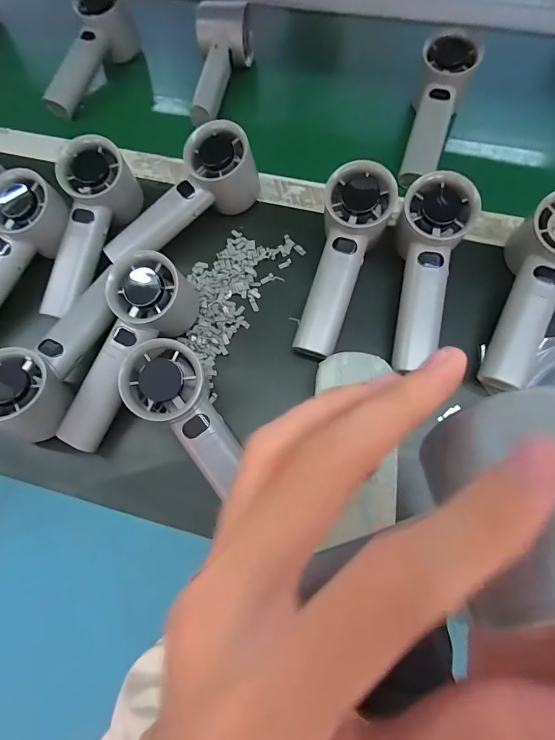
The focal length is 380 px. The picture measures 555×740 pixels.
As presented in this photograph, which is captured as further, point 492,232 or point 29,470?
point 492,232

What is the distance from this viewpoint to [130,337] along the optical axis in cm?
29.7

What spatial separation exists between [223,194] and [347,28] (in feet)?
2.69

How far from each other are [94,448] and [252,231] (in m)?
0.24

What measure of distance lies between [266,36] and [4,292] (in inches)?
37.95

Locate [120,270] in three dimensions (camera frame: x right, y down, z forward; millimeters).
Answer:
(-119, -76, 290)

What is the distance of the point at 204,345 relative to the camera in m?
0.33

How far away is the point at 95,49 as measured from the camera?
438 millimetres

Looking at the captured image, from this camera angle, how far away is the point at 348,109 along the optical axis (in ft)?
3.20

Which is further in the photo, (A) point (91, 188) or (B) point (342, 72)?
(B) point (342, 72)

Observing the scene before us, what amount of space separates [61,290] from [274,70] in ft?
3.14

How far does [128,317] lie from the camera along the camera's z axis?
11.37 inches

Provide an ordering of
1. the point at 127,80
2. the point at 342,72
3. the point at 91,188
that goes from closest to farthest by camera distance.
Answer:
the point at 91,188
the point at 127,80
the point at 342,72

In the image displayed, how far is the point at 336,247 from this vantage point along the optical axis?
1.030 feet

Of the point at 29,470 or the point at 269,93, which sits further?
the point at 269,93

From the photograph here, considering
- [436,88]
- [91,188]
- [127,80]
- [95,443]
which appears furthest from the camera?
[127,80]

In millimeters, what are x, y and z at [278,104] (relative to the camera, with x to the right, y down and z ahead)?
(2, -706, 1014)

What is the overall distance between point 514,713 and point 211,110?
494 millimetres

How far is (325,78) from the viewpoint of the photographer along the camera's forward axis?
94.5cm

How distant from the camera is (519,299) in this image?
0.30m

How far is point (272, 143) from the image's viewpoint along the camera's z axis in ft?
3.50

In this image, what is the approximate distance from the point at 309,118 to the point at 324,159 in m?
0.11

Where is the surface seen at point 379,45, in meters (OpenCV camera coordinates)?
(0.227, -0.723, 0.849)
